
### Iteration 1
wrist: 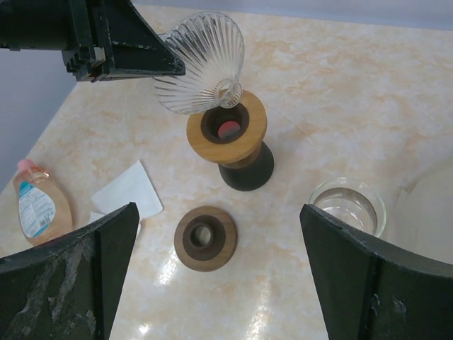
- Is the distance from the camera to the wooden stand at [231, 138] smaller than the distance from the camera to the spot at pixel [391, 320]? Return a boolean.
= False

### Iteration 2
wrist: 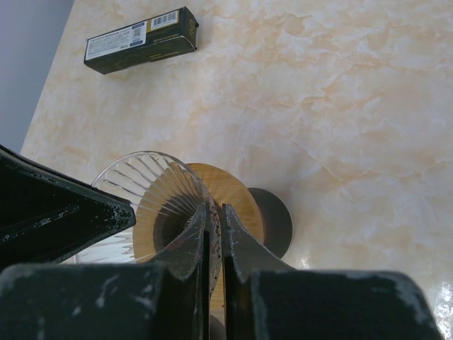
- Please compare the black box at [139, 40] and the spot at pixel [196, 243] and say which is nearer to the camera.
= spot at pixel [196, 243]
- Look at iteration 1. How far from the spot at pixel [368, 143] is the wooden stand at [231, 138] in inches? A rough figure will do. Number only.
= 9
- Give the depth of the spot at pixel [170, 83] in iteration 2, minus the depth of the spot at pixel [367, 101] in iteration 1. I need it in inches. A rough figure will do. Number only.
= -3

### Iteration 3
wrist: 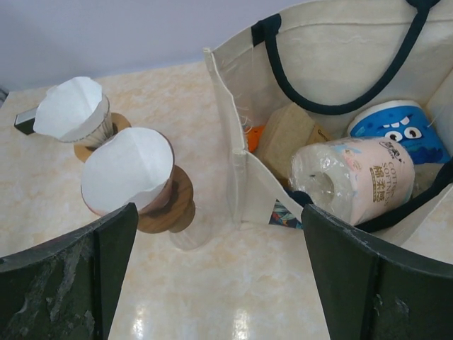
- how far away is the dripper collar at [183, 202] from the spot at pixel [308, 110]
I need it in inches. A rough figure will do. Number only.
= 9
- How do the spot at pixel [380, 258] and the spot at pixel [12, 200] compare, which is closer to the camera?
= spot at pixel [380, 258]
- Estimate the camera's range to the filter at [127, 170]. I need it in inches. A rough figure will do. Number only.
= 13
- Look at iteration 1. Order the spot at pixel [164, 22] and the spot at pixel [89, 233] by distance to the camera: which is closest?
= spot at pixel [89, 233]
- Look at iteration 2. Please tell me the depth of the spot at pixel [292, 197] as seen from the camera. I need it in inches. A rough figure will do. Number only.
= 12
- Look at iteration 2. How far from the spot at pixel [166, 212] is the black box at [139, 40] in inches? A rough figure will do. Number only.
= 11
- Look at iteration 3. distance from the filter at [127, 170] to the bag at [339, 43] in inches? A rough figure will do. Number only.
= 12
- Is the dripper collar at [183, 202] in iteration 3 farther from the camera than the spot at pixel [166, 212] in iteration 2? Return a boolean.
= True
